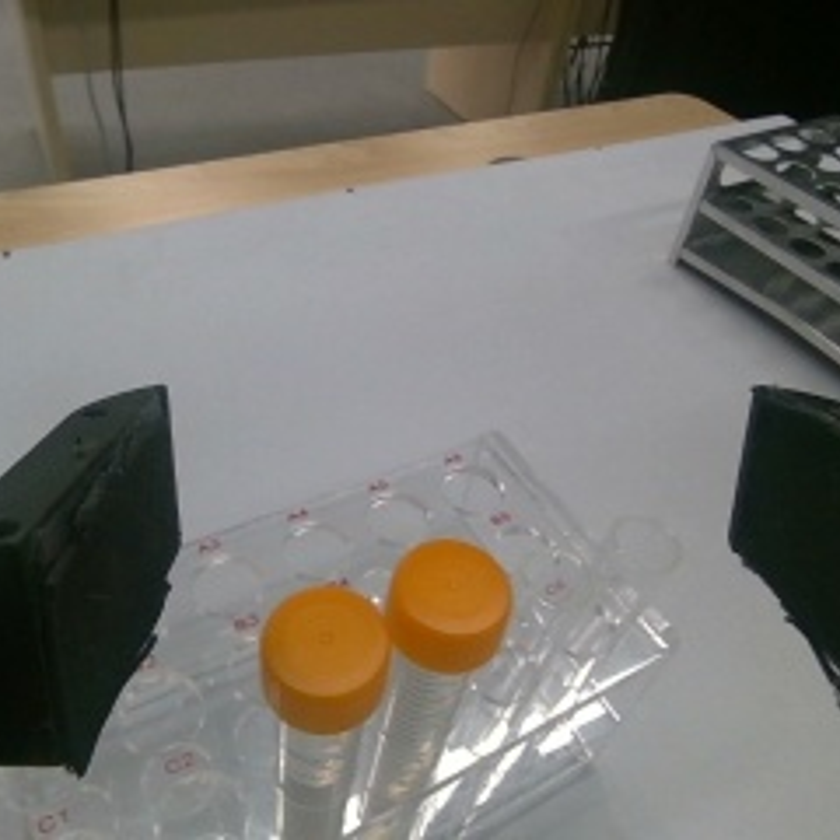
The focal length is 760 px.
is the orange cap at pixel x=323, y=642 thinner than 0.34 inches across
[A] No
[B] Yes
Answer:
A
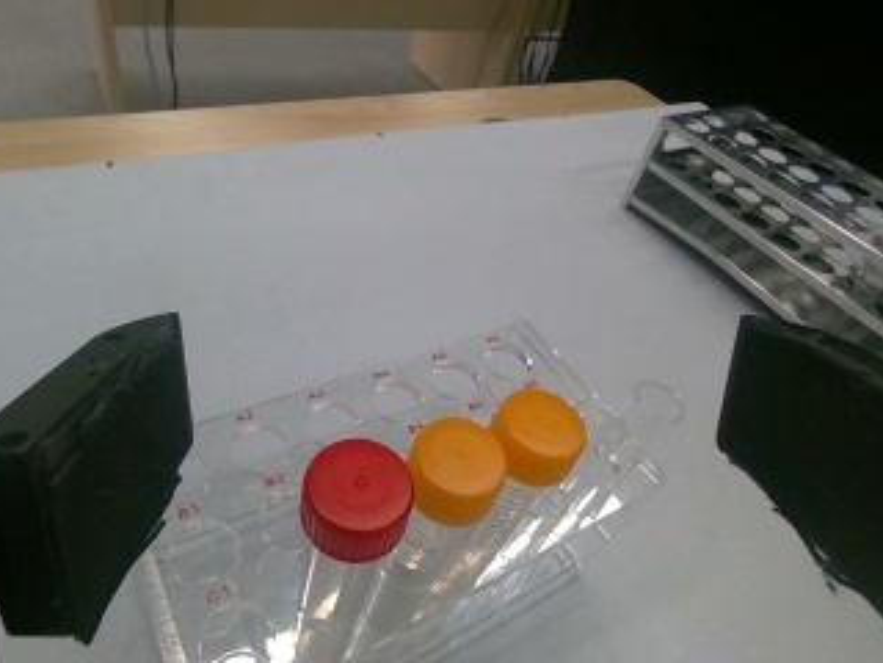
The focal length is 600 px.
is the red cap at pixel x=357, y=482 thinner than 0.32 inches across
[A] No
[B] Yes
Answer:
A
